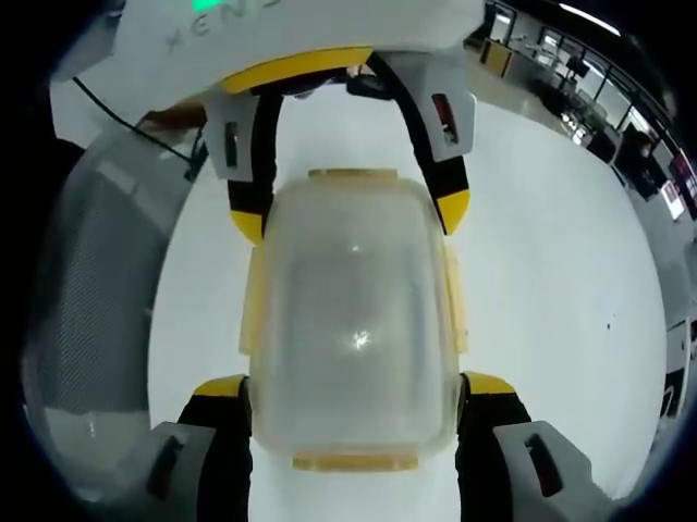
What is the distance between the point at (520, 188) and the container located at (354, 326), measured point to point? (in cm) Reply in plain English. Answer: As the crow flies, the point at (520, 188) to the container located at (354, 326) is 29.8cm.
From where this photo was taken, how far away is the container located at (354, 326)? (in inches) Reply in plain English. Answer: The container located at (354, 326) lies at roughly 5.8in from the camera.
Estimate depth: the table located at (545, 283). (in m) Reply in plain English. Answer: In camera coordinates, the table located at (545, 283) has a depth of 0.195m.
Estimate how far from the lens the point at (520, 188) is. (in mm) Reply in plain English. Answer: Looking through the camera, the point at (520, 188) is about 249mm away.
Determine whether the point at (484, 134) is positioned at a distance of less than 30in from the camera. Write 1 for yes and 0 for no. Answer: 1
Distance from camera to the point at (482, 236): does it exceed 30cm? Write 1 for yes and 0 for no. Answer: 0
